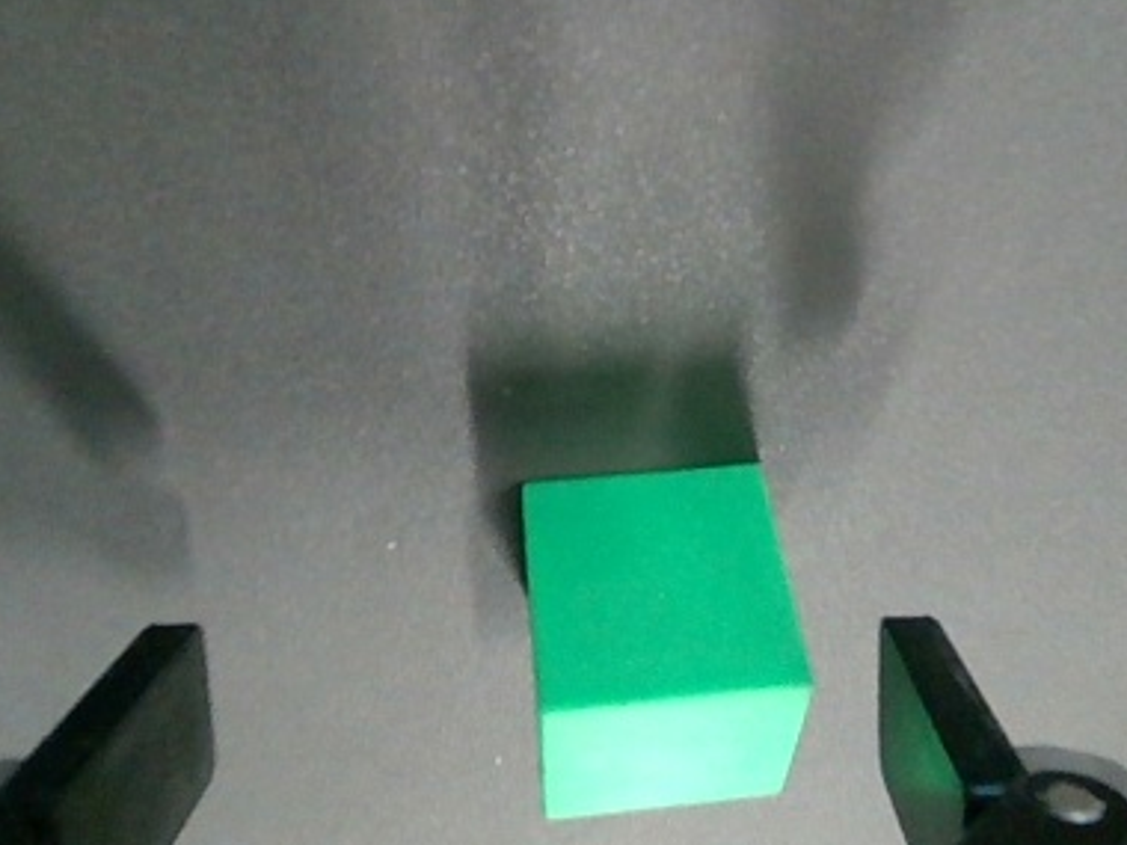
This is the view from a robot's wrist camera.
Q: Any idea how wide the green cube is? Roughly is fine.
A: 3 cm
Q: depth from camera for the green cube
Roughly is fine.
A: 15 cm
